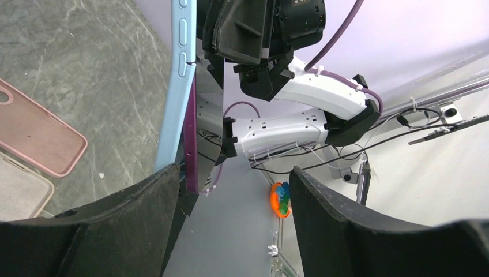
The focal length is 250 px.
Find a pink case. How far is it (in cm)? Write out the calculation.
Location: (38, 138)
Opposite edges: (15, 155), (46, 109)
Size in the image = √((46 - 15)² + (155 - 109)²) = 55 px
Physical size ≈ 7.9 cm
Distance from the camera = focal length · physical size / size in the image = 250 · 7.9 / 55 = 35.9 cm
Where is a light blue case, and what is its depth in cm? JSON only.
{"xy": [184, 51], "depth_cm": 11.5}
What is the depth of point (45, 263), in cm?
5.3
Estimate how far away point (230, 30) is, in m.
0.160
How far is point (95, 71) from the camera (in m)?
0.463
